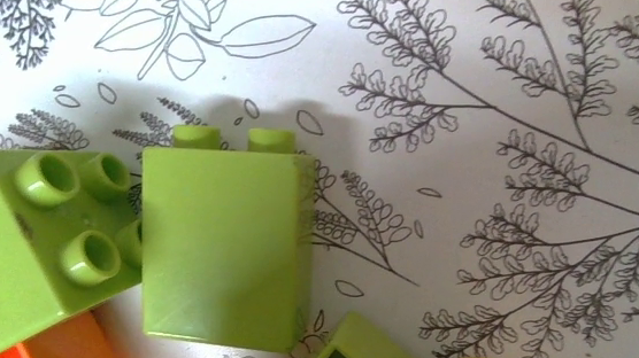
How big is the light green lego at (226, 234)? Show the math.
Physical span ≈ 3.7 cm
Edge pixels: (222, 345), (229, 152)
Apparent span = sqrt((229 - 222)^2 + (345 - 152)^2) = 193 px
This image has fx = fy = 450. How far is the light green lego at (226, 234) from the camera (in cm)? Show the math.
Depth = focal length * physical span / apparent span = 450 * 3.7 / 193 = 8.6 cm
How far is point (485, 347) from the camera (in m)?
0.096
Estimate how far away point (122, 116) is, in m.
0.102
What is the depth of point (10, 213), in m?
0.073
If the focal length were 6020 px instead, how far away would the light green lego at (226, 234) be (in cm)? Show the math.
Depth = focal length * physical span / apparent span = 6020 * 3.7 / 193 = 115.4 cm
